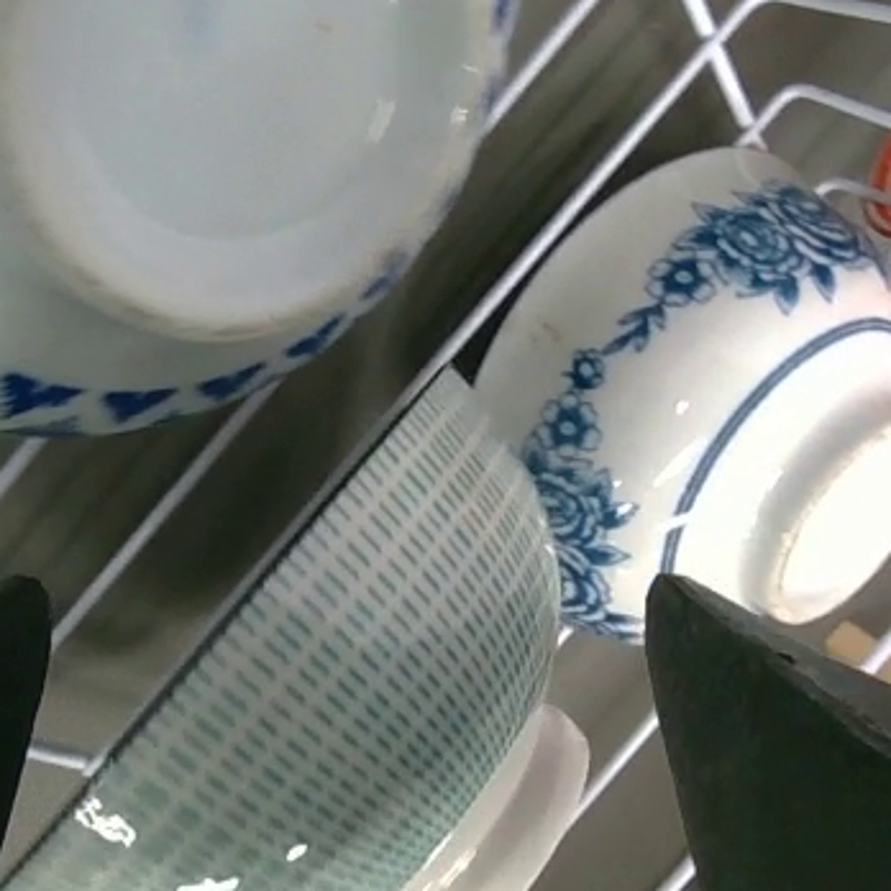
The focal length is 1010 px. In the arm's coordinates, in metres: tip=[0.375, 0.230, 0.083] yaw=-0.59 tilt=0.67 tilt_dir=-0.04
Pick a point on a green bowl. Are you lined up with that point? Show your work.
Green bowl: pixel (318, 733)
Where the gripper would land, going straight down: (343, 595)
Offset right in the picture: about -0.013 m
Offset up in the picture: about -0.009 m
Picture right, in the arm's axes = (cos(yaw), sin(yaw)) = (cos(-0.59), sin(-0.59)) = (0.831, -0.556)
Picture up, in the arm's axes = (-sin(yaw), cos(yaw)) = (0.556, 0.831)
Move = offset right * picture right + offset up * picture up = -0.013 * (0.831, -0.556) + (-0.009) * (0.556, 0.831) = (-0.016, 0.000) m
Target = tip + move = (0.375, 0.230) + (-0.016, 0.000) = (0.359, 0.230) m
Length of the move = sqrt((-0.016)^2 + 0.000^2) = 0.016 m
Lined up (within 0.02 m)? 0.016 < 0.02, so yes
